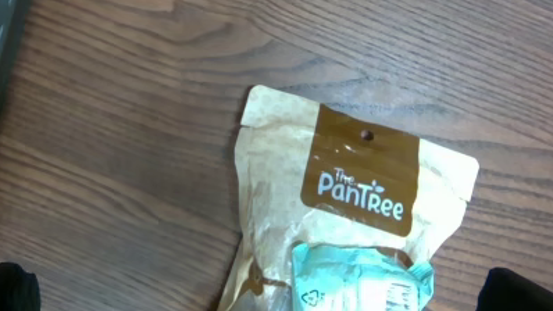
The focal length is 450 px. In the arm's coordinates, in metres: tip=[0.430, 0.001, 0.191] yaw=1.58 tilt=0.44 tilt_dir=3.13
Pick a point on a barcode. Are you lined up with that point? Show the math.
Barcode: pixel (400, 290)
Where the gripper would land: (243, 185)
Error right in the image ≈ 0.084 m
Error up in the image ≈ -0.051 m
Image right, in the arm's axes = (cos(yaw), sin(yaw)) = (cos(1.58), sin(1.58)) = (-0.009, 1.000)
Image up, in the arm's axes = (-sin(yaw), cos(yaw)) = (-1.000, -0.009)
Move = error right × image right + error up × image up = 0.084 × (-0.009, 1.000) + (-0.051) × (-1.000, -0.009) = (0.050, 0.084) m
Goal = tip + move = (0.430, 0.001) + (0.050, 0.084) = (0.480, 0.085) m
Length of the move = √(0.050² + 0.084²) = 0.098 m
Lined up (within 0.02 m)? 0.098 ≥ 0.02, so no
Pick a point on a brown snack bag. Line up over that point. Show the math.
Brown snack bag: pixel (350, 185)
Where the gripper would land: (243, 185)
Error right in the image ≈ 0.061 m
Error up in the image ≈ 0.001 m
Image right, in the arm's axes = (cos(yaw), sin(yaw)) = (cos(1.58), sin(1.58)) = (-0.009, 1.000)
Image up, in the arm's axes = (-sin(yaw), cos(yaw)) = (-1.000, -0.009)
Move = error right × image right + error up × image up = 0.061 × (-0.009, 1.000) + 0.001 × (-1.000, -0.009) = (-0.002, 0.061) m
Goal = tip + move = (0.430, 0.001) + (-0.002, 0.061) = (0.428, 0.062) m
Length of the move = √((-0.002)² + 0.061²) = 0.061 m
Lined up before the move (within 0.02 m)? 0.061 ≥ 0.02, so no
